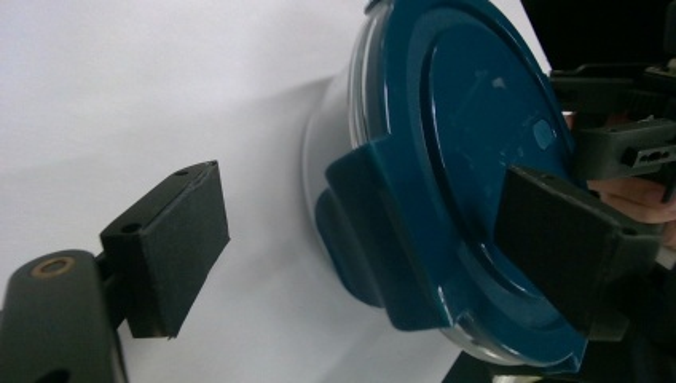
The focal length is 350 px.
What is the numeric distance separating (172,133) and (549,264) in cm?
12.2

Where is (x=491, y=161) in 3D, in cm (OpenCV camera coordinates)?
(5.5, -1.1, 12.3)

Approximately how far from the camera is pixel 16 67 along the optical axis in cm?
9.9

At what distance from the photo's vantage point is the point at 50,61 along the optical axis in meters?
0.104

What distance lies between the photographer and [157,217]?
0.067 metres

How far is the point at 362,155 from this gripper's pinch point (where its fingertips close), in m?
0.022

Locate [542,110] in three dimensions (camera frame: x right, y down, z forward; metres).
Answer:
(0.093, -0.037, 0.156)

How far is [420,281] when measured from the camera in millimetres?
94

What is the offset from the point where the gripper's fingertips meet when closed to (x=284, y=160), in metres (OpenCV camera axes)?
(-0.028, -0.009, 0.042)

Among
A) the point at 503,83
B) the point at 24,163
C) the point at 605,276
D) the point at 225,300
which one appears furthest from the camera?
the point at 503,83

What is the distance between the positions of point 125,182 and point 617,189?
24.7cm

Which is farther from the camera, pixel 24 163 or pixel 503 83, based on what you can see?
pixel 503 83

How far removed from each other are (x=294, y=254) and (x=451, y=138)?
0.076 meters

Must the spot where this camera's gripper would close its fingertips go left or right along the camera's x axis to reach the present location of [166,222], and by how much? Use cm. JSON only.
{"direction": "left", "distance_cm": 3.9}

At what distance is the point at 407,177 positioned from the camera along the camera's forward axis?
93 millimetres

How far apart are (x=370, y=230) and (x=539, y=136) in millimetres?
99

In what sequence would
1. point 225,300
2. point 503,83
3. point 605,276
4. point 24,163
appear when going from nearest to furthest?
point 605,276
point 24,163
point 225,300
point 503,83

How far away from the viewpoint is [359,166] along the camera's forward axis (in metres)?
0.090

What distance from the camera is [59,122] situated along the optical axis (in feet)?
0.335

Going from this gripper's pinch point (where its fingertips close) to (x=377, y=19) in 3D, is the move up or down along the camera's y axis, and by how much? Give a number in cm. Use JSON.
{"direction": "up", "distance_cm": 4.6}

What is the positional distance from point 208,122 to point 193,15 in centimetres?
4.6

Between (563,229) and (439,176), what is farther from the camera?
(439,176)

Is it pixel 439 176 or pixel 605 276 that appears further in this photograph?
pixel 439 176

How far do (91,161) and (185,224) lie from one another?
0.172 ft

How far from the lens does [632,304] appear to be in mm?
68

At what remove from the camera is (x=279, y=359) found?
0.417 feet

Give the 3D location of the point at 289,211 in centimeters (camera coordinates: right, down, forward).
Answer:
(-2.0, 0.8, 14.5)
